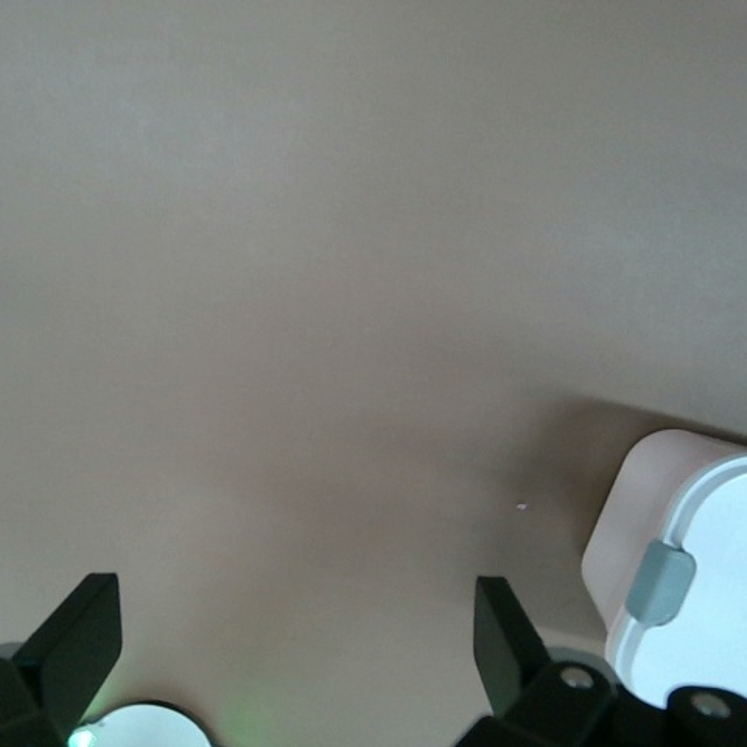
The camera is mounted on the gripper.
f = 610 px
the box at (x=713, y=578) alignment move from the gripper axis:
30.0 centimetres right; 11.5 centimetres down.
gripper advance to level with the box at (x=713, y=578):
28.6 centimetres.
